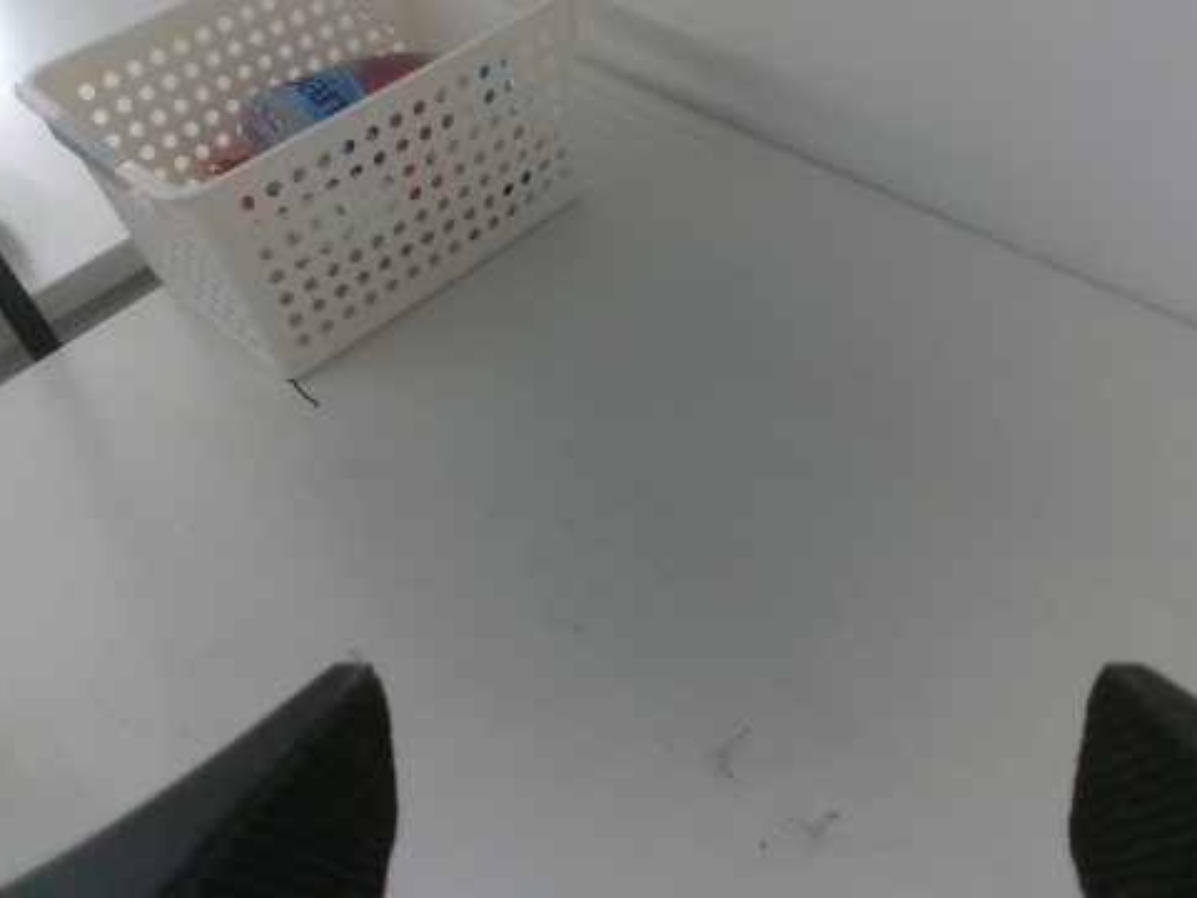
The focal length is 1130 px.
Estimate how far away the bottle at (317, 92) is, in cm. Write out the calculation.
Physical size ~ 10.5 cm
Edge pixels: (242, 130), (398, 52)
Size in pixels = sqrt((398 - 242)**2 + (130 - 52)**2) = 174 px
Distance from the camera = focal length * physical size / size in pixels = 1130 * 10.5 / 174 = 68.2 cm
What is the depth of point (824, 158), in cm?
74.7
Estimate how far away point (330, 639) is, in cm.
53.3
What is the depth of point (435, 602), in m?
0.542
